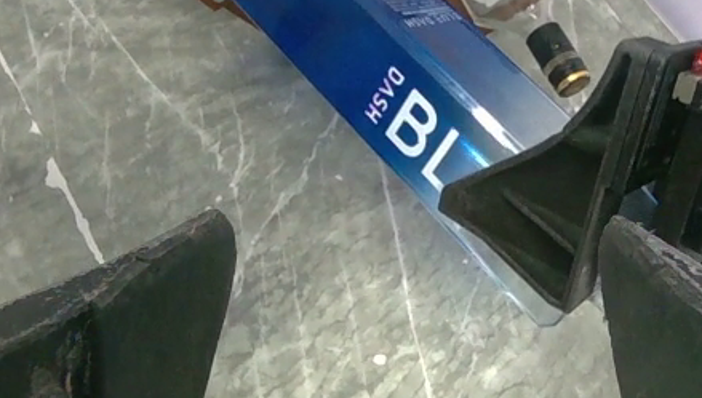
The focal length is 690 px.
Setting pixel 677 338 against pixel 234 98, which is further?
pixel 234 98

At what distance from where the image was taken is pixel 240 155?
0.49m

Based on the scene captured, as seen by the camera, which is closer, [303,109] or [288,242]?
[288,242]

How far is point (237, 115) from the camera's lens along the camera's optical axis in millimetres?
502

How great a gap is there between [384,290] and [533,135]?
0.682ft

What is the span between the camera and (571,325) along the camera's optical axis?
0.49 m

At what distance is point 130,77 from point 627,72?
0.37 meters

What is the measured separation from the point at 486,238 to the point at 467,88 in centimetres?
6.5

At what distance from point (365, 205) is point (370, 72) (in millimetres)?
190

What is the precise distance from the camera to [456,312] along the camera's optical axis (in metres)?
0.47

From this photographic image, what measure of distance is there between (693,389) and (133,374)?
7.9 cm

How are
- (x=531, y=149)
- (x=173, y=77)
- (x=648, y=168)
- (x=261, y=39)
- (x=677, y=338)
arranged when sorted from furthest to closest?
(x=261, y=39), (x=173, y=77), (x=531, y=149), (x=648, y=168), (x=677, y=338)

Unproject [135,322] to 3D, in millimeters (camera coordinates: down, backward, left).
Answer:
(17, -105, 30)

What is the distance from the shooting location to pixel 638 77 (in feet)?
0.67

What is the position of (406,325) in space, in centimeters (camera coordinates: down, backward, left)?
(8.2, -46.0, -3.8)

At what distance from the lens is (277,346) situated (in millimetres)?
432

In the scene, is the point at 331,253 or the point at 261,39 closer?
the point at 331,253

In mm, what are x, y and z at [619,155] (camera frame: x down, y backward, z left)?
(-14, -216, -88)

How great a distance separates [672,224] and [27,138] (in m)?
0.39

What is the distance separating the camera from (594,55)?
0.64 m

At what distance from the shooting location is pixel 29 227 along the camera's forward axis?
42.8 centimetres

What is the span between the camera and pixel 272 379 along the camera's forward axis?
42.2 centimetres

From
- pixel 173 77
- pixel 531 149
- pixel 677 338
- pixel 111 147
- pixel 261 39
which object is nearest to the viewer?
pixel 677 338
